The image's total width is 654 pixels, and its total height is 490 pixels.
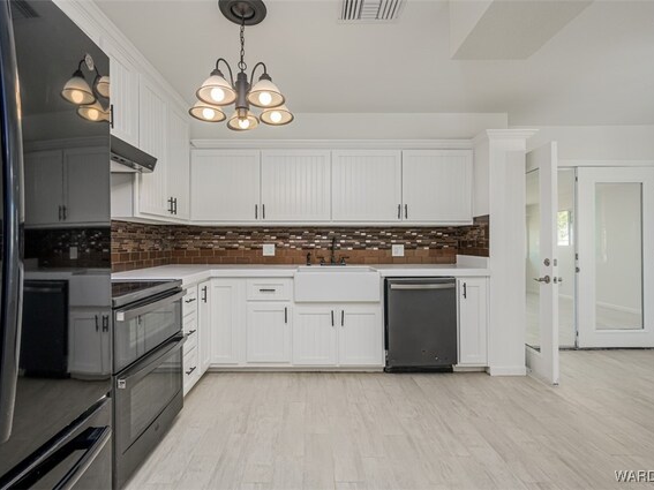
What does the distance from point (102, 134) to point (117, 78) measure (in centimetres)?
140

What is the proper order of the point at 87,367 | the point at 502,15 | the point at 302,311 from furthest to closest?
the point at 302,311, the point at 502,15, the point at 87,367

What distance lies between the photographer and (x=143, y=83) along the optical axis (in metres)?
2.42

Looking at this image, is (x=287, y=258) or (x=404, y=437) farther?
(x=287, y=258)

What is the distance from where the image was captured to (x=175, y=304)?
2.16 metres

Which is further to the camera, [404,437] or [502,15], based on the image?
[404,437]

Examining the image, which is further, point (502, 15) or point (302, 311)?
point (302, 311)

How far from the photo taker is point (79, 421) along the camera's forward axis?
2.93ft

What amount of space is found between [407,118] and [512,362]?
259 cm

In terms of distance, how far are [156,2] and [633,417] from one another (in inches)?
158

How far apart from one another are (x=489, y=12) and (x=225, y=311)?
2.79m

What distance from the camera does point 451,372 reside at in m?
3.19

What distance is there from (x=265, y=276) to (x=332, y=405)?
47.6 inches

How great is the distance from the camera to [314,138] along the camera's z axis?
3.59m

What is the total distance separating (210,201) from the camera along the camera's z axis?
3.45 m

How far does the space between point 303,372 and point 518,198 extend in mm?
2515

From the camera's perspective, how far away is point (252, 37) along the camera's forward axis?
223 centimetres

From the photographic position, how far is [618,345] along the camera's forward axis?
397cm

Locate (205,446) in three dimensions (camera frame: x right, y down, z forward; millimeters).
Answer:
(-715, 1184, 1978)

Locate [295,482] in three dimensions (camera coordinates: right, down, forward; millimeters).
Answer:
(-160, 1191, 1712)

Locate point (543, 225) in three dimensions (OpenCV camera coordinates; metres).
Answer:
(1.83, -0.17, 3.01)

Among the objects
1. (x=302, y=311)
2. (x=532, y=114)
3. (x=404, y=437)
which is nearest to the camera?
(x=404, y=437)

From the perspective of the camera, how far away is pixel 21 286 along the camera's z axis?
566mm
